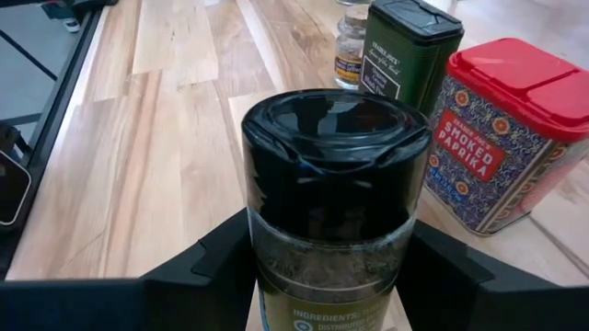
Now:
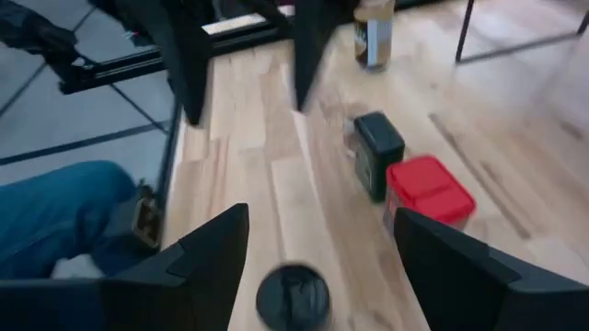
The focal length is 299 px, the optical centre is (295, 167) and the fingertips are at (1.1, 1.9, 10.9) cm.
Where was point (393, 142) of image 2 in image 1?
[443, 24]
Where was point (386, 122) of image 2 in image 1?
[421, 4]
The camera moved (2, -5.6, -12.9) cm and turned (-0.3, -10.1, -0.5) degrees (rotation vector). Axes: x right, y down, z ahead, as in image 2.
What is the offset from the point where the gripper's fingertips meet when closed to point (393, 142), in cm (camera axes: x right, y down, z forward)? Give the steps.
In image 1: (443, 24)
Lens distortion: small
With the camera's turn undone = (443, 24) rotated by (0.3, 10.1, 0.5) degrees = (518, 7)
Parallax in y = 7 - 142 = -135 px
Pixels from centre = 7 - 167 = -160 px
Depth = (focal length * move down - pixels from centre * move ahead) / parallax = (299 * (-5.6) - (-160) * (-12.9)) / (-135) = (-1674.4 - 2064) / (-135) = -3738.4 / (-135) = 27.7 cm
Right of the camera = (x - centre x) * depth / focal length = (393 - 295) * 27.7 / 299 = 9.1 cm
Down from the camera = (y - centre y) * depth / focal length = (142 - 167) * 27.7 / 299 = -2.3 cm
From the fingertips = (right, down, depth) - fingertips = (9.1, -2.3, 27.7) - (1.1, 1.9, 10.9) = (8.0, -4.2, 16.8) cm
Would closing now pinch that exact spot? no
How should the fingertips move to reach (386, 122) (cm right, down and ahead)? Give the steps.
In image 1: (421, 4)
Lens distortion: small
With the camera's turn undone = (421, 4) rotated by (0.3, 10.1, 0.5) degrees = (491, -13)
Parallax in y = -13 - 122 = -135 px
Pixels from centre = -13 - 167 = -180 px
Depth = (focal length * move down - pixels from centre * move ahead) / parallax = (299 * (-5.6) - (-180) * (-12.9)) / (-135) = (-1674.4 - 2322) / (-135) = -3996.4 / (-135) = 29.6 cm
Right of the camera = (x - centre x) * depth / focal length = (386 - 295) * 29.6 / 299 = 9.0 cm
Down from the camera = (y - centre y) * depth / focal length = (122 - 167) * 29.6 / 299 = -4.5 cm
From the fingertips = (right, down, depth) - fingertips = (9.0, -4.5, 29.6) - (1.1, 1.9, 10.9) = (7.9, -6.4, 18.7) cm
Would closing now pinch that exact spot? no
